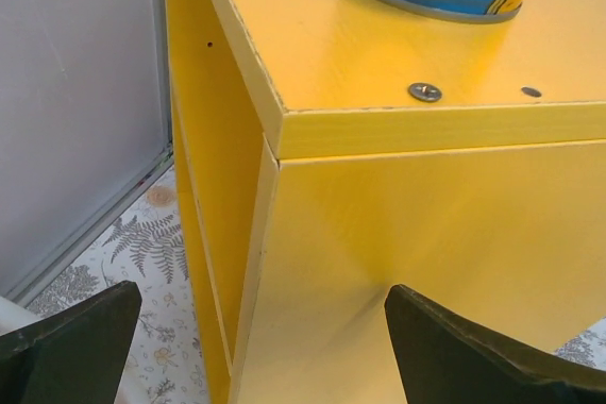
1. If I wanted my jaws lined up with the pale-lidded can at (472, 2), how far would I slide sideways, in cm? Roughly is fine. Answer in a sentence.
Laterally, the pale-lidded can at (472, 2) lies away from the gripper tips by 7cm to the right.
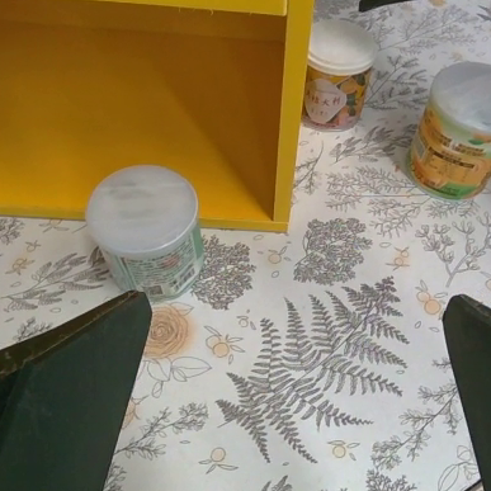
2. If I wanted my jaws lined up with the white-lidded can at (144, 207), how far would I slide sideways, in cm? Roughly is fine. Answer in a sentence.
Laterally, the white-lidded can at (144, 207) lies away from the gripper tips by 9cm to the left.
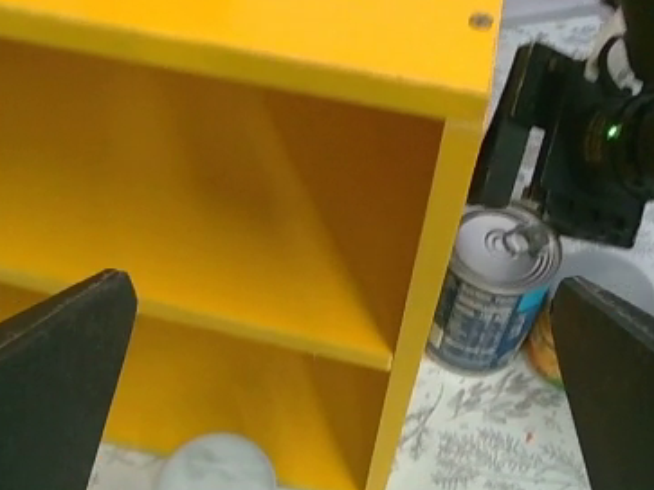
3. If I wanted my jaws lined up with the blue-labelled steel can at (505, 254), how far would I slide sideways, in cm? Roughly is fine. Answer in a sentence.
Laterally, the blue-labelled steel can at (505, 254) lies away from the gripper tips by 11cm to the right.
